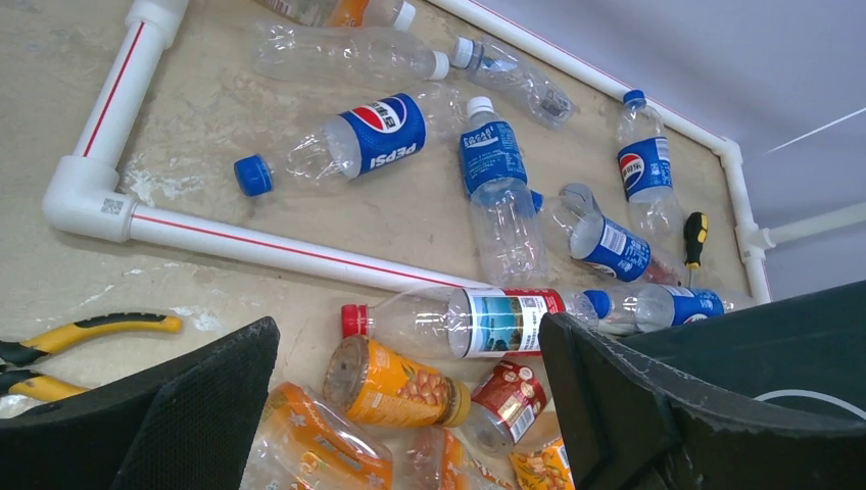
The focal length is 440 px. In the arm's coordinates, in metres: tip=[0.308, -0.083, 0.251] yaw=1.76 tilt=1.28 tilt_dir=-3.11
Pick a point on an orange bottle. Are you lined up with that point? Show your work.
Orange bottle: at (393, 386)
Spot straight below the gripper: (283, 384)
Error right in the picture ≈ 0.066 m
Error up in the picture ≈ -0.003 m
Picture right, in the arm's axes = (cos(yaw), sin(yaw)) = (cos(1.76), sin(1.76)) = (-0.188, 0.982)
Picture up, in the arm's axes = (-sin(yaw), cos(yaw)) = (-0.982, -0.188)
Move = error right · picture right + error up · picture up = 0.066 · (-0.188, 0.982) + (-0.003) · (-0.982, -0.188) = (-0.009, 0.065) m
Goal = tip + move = (0.308, -0.083) + (-0.009, 0.065) = (0.299, -0.018) m
Distance to move = √((-0.009)² + 0.065²) = 0.066 m
Lined up (within 0.02 m)? 0.066 ≥ 0.02, so no
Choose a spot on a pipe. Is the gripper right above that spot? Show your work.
Pipe: at (276, 250)
Spot straight below the gripper: (283, 384)
Error right in the picture ≈ -0.024 m
Error up in the picture ≈ 0.098 m
Picture right, in the arm's axes = (cos(yaw), sin(yaw)) = (cos(1.76), sin(1.76)) = (-0.188, 0.982)
Picture up, in the arm's axes = (-sin(yaw), cos(yaw)) = (-0.982, -0.188)
Move = error right · picture right + error up · picture up = -0.024 · (-0.188, 0.982) + 0.098 · (-0.982, -0.188) = (-0.092, -0.042) m
Goal = tip + move = (0.308, -0.083) + (-0.092, -0.042) = (0.216, -0.125) m
Distance to move = √((-0.092)² + (-0.042)²) = 0.101 m
Lined up (within 0.02 m)? 0.101 ≥ 0.02, so no
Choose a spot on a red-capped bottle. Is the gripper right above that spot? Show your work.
Red-capped bottle: at (480, 322)
Spot straight below the gripper: (283, 384)
Error right in the picture ≈ 0.139 m
Error up in the picture ≈ 0.052 m
Picture right, in the arm's axes = (cos(yaw), sin(yaw)) = (cos(1.76), sin(1.76)) = (-0.188, 0.982)
Picture up, in the arm's axes = (-sin(yaw), cos(yaw)) = (-0.982, -0.188)
Move = error right · picture right + error up · picture up = 0.139 · (-0.188, 0.982) + 0.052 · (-0.982, -0.188) = (-0.077, 0.127) m
Goal = tip + move = (0.308, -0.083) + (-0.077, 0.127) = (0.231, 0.044) m
Distance to move = √((-0.077)² + 0.127²) = 0.149 m
Lined up (within 0.02 m)? 0.149 ≥ 0.02, so no
